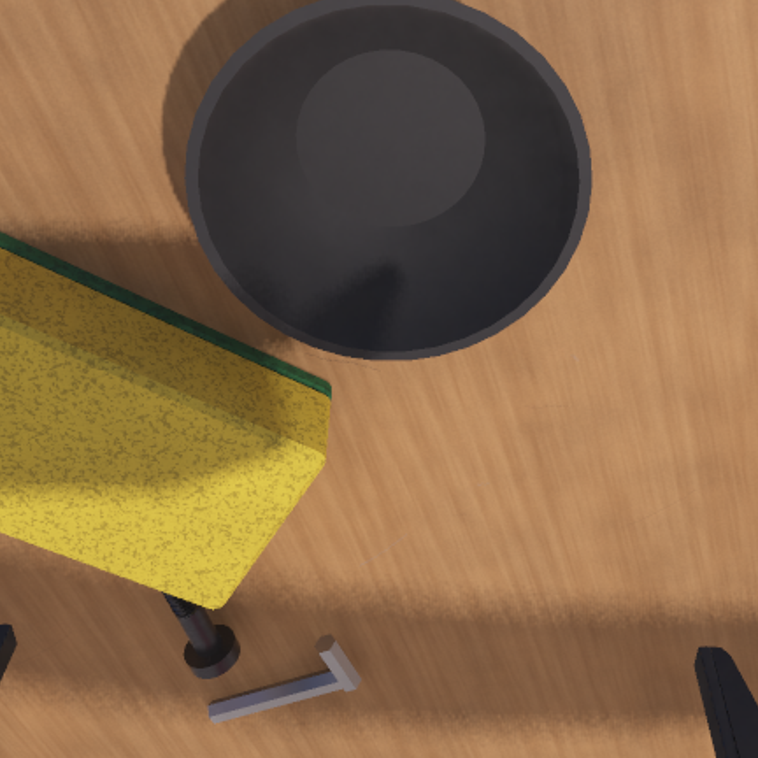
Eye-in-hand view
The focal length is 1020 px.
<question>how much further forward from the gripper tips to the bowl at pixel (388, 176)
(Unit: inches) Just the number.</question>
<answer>5.9</answer>
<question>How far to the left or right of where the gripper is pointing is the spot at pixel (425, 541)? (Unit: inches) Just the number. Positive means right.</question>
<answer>+0.2</answer>
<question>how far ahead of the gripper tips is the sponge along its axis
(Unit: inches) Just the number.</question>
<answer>4.5</answer>
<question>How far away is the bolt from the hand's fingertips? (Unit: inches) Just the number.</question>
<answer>9.0</answer>
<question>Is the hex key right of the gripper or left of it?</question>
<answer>left</answer>
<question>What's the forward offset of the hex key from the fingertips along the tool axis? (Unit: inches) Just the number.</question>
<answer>5.9</answer>
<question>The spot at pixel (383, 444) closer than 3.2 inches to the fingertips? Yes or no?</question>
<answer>No</answer>
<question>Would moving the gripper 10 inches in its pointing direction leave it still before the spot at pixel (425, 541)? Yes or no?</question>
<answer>No</answer>
